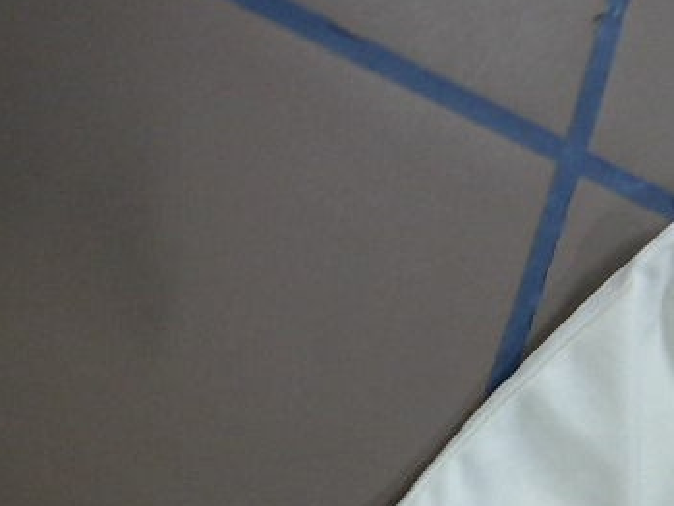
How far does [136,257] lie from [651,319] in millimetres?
181

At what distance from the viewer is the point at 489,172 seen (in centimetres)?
31.3

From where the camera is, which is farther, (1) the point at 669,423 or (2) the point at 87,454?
(1) the point at 669,423

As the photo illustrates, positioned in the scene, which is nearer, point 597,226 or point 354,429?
point 354,429

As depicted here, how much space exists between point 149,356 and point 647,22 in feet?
0.72

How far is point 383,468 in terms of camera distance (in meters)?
0.29

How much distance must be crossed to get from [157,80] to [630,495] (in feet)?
0.69

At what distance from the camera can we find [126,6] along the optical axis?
27.6cm

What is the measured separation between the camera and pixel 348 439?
0.933ft

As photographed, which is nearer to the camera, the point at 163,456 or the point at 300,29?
the point at 163,456

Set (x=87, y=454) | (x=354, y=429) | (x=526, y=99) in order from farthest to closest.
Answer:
(x=526, y=99), (x=354, y=429), (x=87, y=454)

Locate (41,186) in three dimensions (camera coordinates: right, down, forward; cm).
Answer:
(-8.7, -2.0, 26.1)

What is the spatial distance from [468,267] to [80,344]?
130mm

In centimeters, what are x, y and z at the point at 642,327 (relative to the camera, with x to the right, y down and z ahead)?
(10.6, 2.6, 32.0)

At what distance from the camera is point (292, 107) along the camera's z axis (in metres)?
0.29

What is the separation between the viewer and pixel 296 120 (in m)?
0.29

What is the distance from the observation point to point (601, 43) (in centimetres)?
33.6

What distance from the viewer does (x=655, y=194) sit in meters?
0.34

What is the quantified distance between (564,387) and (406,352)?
0.06m

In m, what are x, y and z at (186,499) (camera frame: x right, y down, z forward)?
(-0.045, 0.074, 0.264)

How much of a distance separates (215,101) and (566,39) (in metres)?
0.13

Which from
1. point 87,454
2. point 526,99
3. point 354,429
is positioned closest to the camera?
point 87,454

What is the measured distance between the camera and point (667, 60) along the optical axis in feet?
1.14
